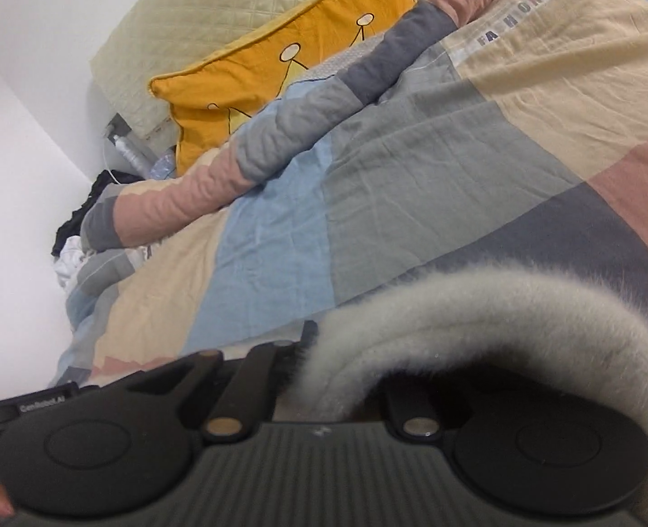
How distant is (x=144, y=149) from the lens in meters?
0.97

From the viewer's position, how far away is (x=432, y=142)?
0.24 metres

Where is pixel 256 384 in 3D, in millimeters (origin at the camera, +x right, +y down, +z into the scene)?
(-16, 28, 74)

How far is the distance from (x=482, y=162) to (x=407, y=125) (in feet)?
0.32

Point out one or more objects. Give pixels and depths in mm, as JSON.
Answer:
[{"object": "garment", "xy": [477, 314], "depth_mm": 70}]

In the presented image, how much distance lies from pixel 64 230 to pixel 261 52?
0.89 meters

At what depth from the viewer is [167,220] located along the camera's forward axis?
42.8 cm

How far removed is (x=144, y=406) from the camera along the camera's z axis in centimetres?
5.8

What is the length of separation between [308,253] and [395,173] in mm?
91

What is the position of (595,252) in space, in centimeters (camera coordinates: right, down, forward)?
(12.5, -0.3, 11.7)

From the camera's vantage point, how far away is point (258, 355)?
9.0cm

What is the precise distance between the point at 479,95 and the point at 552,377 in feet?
0.82

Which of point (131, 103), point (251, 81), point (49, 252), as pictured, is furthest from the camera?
point (49, 252)

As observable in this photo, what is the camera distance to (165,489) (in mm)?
39

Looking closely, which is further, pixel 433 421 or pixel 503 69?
pixel 503 69

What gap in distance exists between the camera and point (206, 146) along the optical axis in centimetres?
62.3

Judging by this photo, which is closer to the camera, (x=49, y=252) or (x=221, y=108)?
(x=221, y=108)

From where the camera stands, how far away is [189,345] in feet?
0.92
